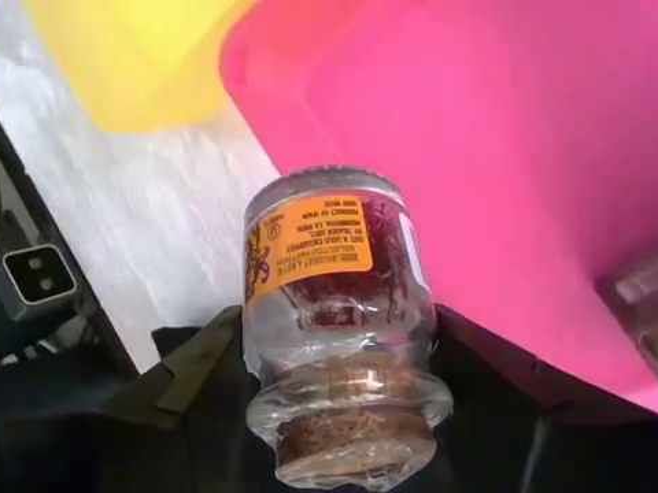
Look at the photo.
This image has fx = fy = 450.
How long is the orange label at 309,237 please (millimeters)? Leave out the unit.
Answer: 26
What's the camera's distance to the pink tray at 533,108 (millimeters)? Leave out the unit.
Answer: 210
